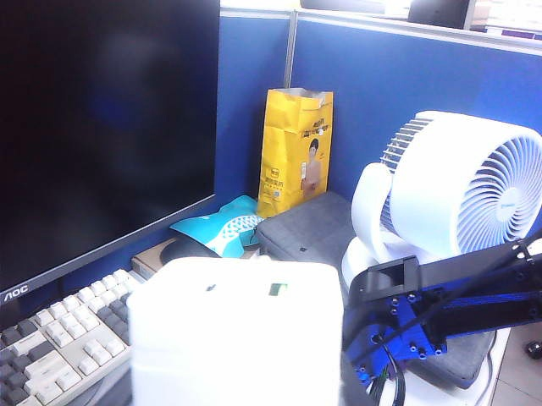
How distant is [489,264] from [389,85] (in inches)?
22.50

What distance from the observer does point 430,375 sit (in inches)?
22.45

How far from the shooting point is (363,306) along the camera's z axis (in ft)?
0.922

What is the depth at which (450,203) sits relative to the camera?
44.7 cm

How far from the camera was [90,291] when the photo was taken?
0.582 metres

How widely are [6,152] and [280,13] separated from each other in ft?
2.040

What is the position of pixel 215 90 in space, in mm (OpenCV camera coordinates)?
(-89, -162, 547)

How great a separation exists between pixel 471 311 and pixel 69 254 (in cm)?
41.6

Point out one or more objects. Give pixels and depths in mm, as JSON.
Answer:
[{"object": "keyboard", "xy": [51, 351], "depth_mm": 499}]

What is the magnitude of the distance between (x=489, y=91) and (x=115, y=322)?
704mm

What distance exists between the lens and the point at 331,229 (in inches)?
29.70

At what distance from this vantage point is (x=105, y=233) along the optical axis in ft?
1.567

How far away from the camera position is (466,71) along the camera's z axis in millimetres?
672

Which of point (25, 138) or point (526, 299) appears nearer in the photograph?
point (526, 299)

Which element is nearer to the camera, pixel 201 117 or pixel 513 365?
pixel 201 117

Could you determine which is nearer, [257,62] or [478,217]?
[478,217]

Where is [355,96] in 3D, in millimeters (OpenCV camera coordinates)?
(161, -227, 807)

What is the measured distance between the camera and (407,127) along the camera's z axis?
538 mm
